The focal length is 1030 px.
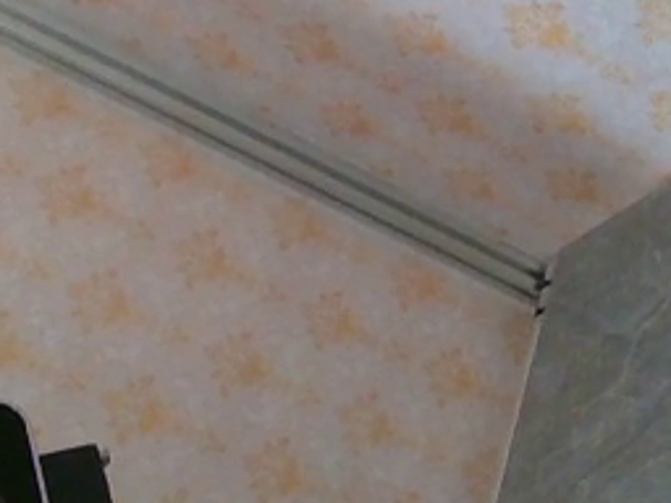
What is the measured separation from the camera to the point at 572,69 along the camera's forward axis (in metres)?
0.724

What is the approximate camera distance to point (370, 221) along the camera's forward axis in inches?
37.19

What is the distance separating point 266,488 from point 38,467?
0.656 meters

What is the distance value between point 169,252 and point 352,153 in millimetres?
185

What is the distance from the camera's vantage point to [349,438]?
878mm

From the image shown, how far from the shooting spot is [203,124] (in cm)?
90.3

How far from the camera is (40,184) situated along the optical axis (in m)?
0.855

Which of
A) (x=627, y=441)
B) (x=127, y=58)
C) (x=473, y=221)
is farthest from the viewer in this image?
(x=473, y=221)

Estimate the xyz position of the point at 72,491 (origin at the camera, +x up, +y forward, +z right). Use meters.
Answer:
(-0.047, 0.205, -0.052)

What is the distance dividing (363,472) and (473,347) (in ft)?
0.531

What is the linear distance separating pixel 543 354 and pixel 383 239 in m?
0.193

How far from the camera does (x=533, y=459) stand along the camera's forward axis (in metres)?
0.780

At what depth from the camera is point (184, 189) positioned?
89.8 centimetres

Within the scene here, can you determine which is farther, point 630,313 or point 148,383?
point 148,383

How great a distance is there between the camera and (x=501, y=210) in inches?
36.01

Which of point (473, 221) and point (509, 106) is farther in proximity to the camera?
point (473, 221)

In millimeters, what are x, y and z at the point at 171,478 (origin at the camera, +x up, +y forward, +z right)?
(-177, 816, -128)

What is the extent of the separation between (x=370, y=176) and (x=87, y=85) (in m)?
0.262

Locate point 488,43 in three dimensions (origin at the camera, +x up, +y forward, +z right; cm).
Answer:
(15.1, 73.2, 11.1)

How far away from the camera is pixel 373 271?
0.938 metres

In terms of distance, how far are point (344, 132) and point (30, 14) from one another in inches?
11.25

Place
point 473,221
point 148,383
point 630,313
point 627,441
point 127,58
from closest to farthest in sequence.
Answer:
1. point 627,441
2. point 630,313
3. point 148,383
4. point 127,58
5. point 473,221

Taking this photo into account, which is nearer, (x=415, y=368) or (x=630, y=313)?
(x=630, y=313)
